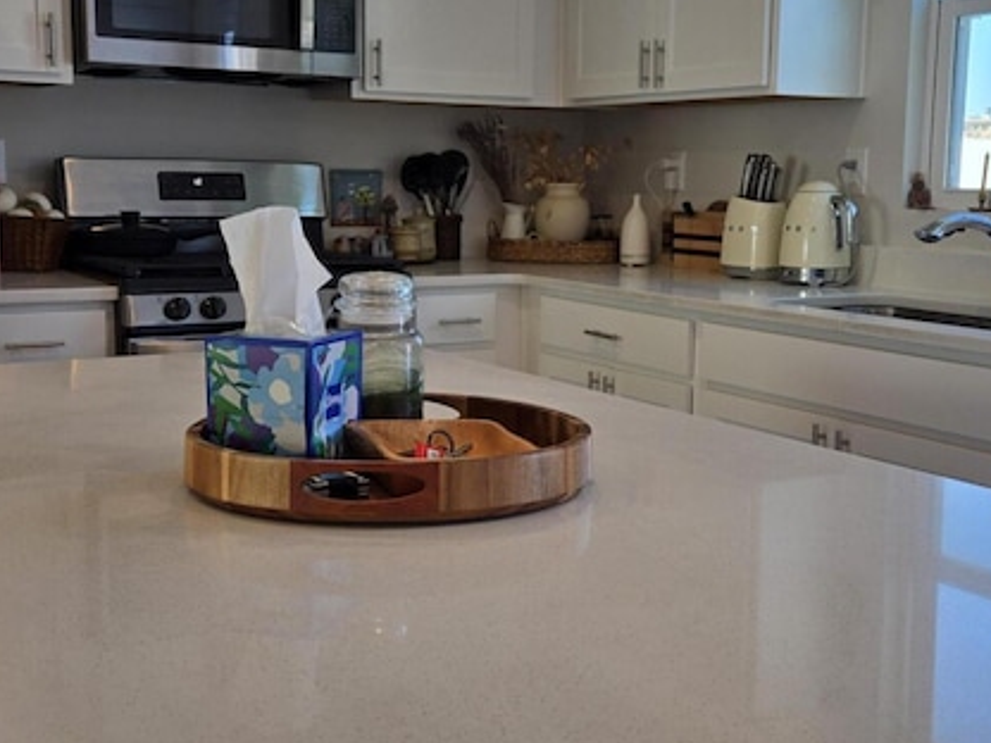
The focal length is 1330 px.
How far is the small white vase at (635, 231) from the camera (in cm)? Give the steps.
Edge pixels: (637, 193), (637, 269)
Actual span ≈ 23.0 cm
Apparent span = 269 - 193 = 76 px
Depth = focal length × actual span / apparent span = 1330 × 23.0 / 76 = 402.5 cm
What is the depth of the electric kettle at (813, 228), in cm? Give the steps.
Edge pixels: (818, 181), (818, 287)
Actual span ≈ 27.6 cm
Apparent span = 287 - 181 = 106 px
Depth = focal length × actual span / apparent span = 1330 × 27.6 / 106 = 346.3 cm
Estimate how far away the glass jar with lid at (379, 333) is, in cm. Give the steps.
Edge pixels: (371, 271), (388, 419)
Actual span ≈ 15.0 cm
Apparent span = √((388 - 371)² + (419 - 271)²) = 149 px
Depth = focal length × actual span / apparent span = 1330 × 15.0 / 149 = 133.9 cm
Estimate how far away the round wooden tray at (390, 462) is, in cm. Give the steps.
Edge pixels: (182, 460), (590, 460)
Actual span ≈ 35.4 cm
Apparent span = 590 - 182 = 408 px
Depth = focal length × actual span / apparent span = 1330 × 35.4 / 408 = 115.4 cm
